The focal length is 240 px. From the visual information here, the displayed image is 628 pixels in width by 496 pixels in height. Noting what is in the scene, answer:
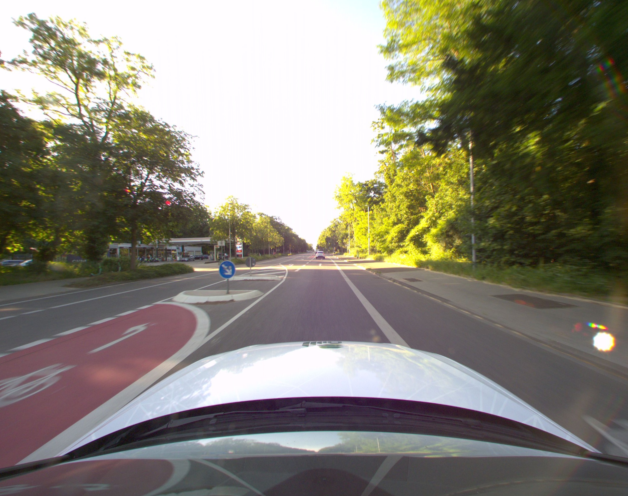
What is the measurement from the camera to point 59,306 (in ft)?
26.3

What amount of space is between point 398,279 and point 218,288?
827 centimetres

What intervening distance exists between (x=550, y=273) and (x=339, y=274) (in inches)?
406

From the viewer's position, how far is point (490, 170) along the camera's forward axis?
507 centimetres

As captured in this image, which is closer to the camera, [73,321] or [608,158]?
[73,321]

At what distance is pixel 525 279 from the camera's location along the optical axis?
805cm

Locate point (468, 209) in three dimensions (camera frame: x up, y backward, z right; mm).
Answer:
(1778, -11170, 7235)

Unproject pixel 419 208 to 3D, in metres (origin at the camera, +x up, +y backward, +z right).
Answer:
(4.82, -29.99, 13.19)

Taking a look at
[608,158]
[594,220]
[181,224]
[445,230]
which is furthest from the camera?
[181,224]

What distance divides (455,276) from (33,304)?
676 inches

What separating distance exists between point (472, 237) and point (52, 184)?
25022 millimetres

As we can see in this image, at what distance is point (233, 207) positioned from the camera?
1413 inches

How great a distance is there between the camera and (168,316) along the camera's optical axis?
593 centimetres

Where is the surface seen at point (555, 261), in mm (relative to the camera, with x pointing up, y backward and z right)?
(-481, -8786, 8961)

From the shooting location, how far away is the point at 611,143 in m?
3.13

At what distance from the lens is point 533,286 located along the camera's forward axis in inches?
299

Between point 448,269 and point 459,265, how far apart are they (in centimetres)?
85

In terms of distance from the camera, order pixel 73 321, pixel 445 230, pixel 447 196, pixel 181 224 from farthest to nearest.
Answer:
pixel 447 196
pixel 181 224
pixel 445 230
pixel 73 321

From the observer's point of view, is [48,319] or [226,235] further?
[226,235]

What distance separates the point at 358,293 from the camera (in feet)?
28.8

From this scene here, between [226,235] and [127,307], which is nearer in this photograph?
[127,307]

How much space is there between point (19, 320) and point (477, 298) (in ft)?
39.8

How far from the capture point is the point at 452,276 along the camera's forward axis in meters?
11.7
